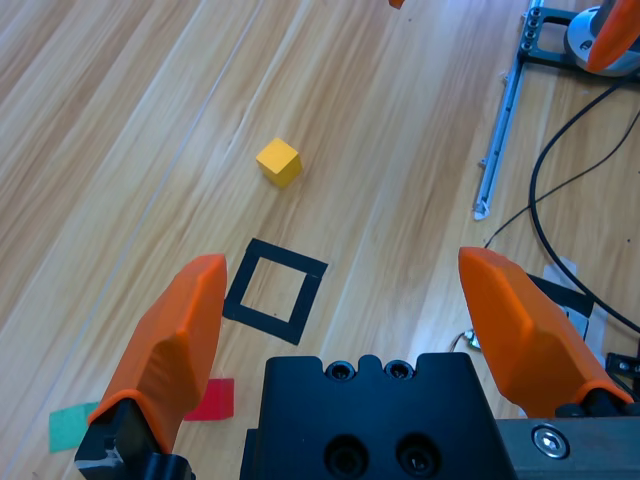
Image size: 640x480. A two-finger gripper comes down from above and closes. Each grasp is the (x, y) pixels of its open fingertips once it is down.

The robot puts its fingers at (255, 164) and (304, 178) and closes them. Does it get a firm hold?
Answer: Yes

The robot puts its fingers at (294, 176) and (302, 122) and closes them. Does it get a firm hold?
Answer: No

